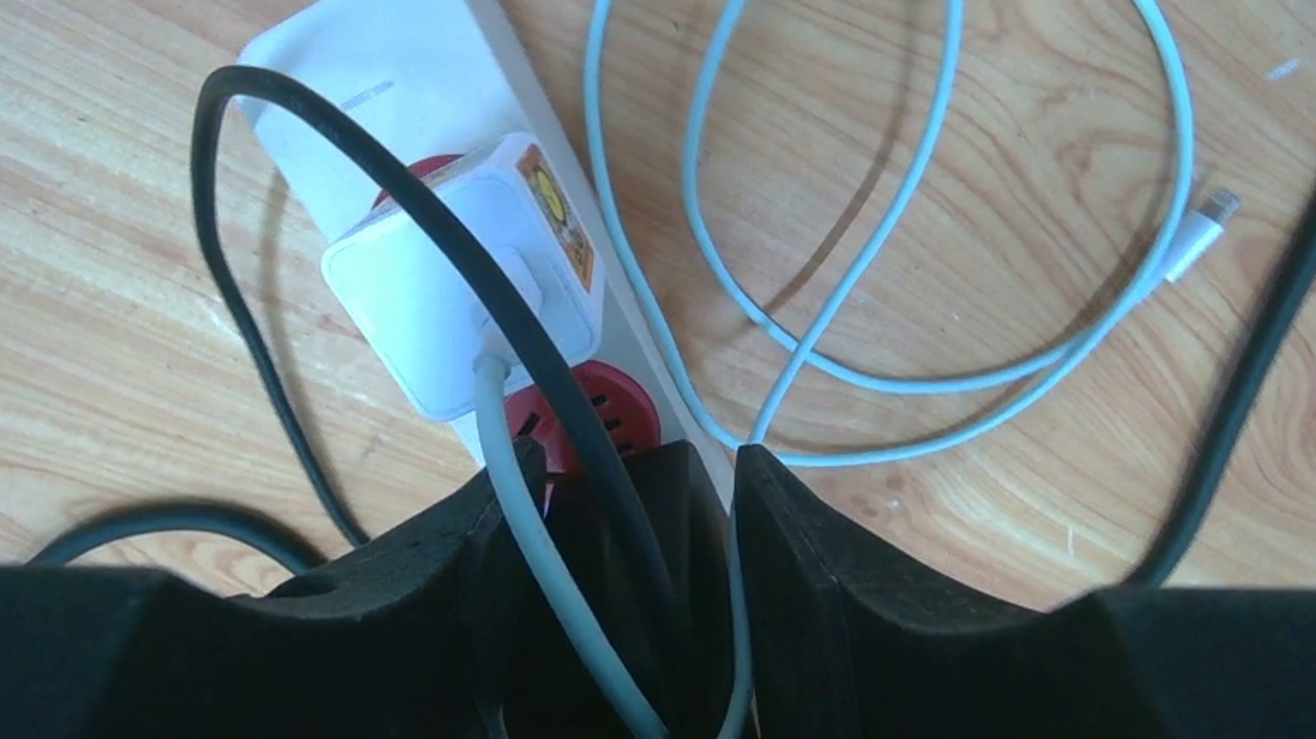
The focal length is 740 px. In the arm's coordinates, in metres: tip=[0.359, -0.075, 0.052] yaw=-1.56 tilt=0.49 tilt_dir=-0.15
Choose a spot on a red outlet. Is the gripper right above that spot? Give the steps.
Red outlet: pixel (621, 403)
Going straight down, the gripper lands at: (644, 452)
Gap right in the image ≈ -0.004 m
Gap up in the image ≈ 0.008 m
Image right, in the arm's axes = (cos(yaw), sin(yaw)) = (cos(-1.56), sin(-1.56)) = (0.011, -1.000)
Image up, in the arm's axes = (-sin(yaw), cos(yaw)) = (1.000, 0.011)
Move = gap right × image right + gap up × image up = -0.004 × (0.011, -1.000) + 0.008 × (1.000, 0.011) = (0.008, 0.004) m
New position = tip + move = (0.359, -0.075) + (0.008, 0.004) = (0.367, -0.071) m
Distance to move = √(0.008² + 0.004²) = 0.009 m
Lined up (within 0.02 m)? 0.009 < 0.02, so yes
